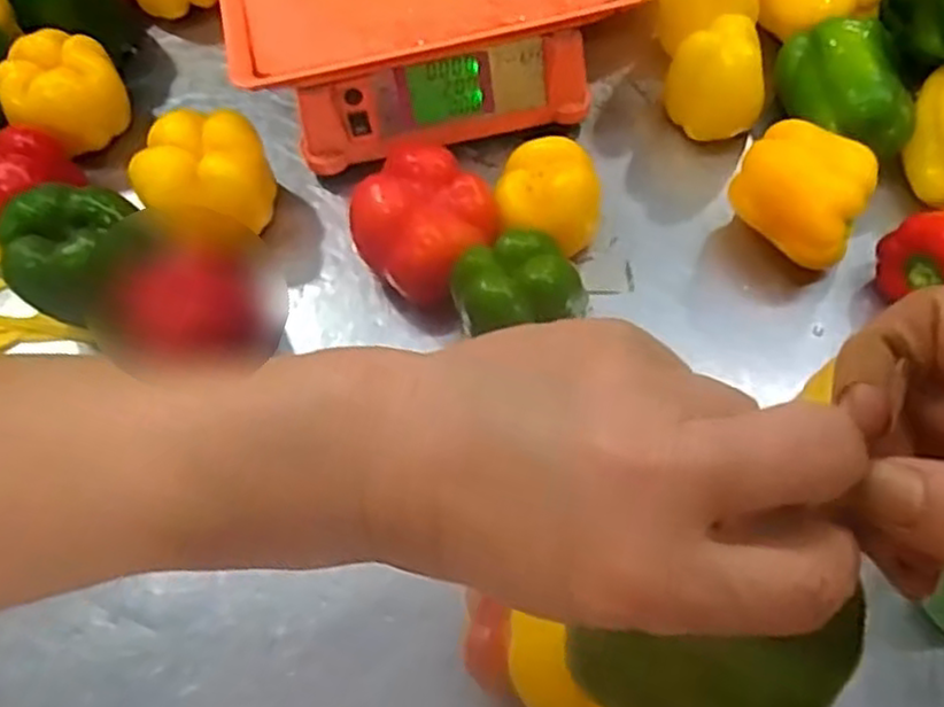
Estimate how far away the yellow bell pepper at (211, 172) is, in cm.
60.6
